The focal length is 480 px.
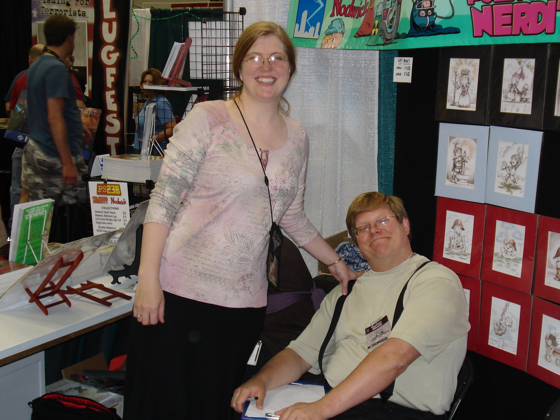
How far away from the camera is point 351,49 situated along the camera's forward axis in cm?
221

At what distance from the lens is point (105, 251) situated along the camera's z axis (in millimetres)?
2026

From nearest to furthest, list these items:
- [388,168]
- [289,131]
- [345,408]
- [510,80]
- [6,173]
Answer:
[345,408]
[289,131]
[510,80]
[388,168]
[6,173]

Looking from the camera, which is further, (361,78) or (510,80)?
(361,78)

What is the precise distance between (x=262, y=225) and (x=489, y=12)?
1145mm

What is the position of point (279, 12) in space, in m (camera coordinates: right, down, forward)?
(0.00, -1.03, 2.50)

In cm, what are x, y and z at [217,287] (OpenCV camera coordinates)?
(-17, 21, 129)

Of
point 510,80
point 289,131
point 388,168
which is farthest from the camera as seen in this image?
point 388,168

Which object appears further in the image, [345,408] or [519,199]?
[519,199]

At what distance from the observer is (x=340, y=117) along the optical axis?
2.46 metres

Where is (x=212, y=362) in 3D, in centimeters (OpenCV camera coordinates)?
(-19, 42, 132)

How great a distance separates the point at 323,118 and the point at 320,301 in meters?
1.02

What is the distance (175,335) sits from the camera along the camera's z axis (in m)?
1.29

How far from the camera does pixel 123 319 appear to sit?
7.97ft

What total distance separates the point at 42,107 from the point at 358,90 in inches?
78.2

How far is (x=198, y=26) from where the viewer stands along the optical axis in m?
2.99

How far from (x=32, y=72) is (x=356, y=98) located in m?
2.02

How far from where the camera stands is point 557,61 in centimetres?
162

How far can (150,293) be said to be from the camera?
1222 millimetres

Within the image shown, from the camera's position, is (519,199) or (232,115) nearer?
(232,115)

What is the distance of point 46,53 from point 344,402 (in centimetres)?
285

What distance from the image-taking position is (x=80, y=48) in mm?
5433

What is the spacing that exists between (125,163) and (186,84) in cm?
61
